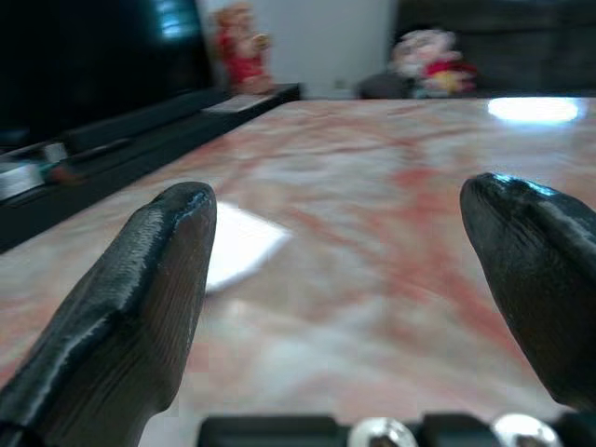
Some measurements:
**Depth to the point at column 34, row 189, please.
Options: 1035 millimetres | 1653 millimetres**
1035 millimetres

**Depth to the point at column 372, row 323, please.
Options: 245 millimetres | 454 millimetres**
245 millimetres

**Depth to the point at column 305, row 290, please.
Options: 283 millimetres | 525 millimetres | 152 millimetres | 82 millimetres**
283 millimetres

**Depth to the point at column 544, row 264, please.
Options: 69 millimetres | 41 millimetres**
69 millimetres

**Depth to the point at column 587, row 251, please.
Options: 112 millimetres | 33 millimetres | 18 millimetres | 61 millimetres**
61 millimetres

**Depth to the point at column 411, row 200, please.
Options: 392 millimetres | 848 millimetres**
392 millimetres

